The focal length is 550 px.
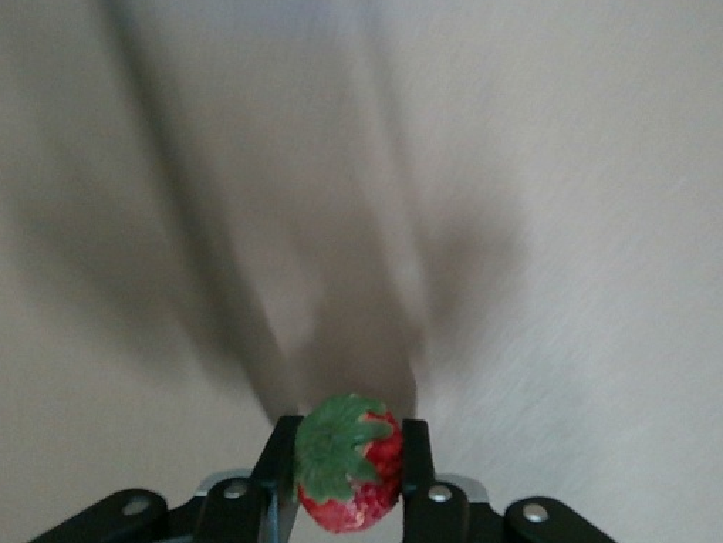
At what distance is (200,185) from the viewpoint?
0.144 m

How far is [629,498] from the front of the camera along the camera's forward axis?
6.71 inches

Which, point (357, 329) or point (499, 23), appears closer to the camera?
point (499, 23)

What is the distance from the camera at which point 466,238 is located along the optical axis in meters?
0.145

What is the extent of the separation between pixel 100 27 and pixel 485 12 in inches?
3.61

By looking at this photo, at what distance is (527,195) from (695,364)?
7.2cm

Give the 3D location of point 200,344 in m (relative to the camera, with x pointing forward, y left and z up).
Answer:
(0.160, 0.046, -0.021)

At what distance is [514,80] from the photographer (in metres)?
0.131

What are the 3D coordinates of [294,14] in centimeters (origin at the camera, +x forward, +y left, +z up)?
(12.9, 1.6, 6.1)

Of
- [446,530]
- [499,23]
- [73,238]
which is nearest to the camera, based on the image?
[446,530]

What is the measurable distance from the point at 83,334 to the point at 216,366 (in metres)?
0.039

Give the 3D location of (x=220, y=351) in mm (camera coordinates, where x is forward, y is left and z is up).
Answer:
(160, 40, -23)

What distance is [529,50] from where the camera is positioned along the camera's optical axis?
0.422 feet

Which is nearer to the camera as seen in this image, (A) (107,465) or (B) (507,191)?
(B) (507,191)

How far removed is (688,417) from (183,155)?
161mm

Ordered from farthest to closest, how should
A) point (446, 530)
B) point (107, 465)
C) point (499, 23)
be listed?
1. point (107, 465)
2. point (499, 23)
3. point (446, 530)

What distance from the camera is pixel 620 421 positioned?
16.1 centimetres

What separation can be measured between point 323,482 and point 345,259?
0.187ft

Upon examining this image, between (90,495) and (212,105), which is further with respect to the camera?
(90,495)

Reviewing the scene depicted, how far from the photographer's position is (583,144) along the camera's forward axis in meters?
0.135

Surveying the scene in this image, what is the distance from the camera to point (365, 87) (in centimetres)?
13.4

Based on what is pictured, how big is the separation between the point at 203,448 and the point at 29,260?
0.074 metres

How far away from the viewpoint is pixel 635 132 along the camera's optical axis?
133 millimetres
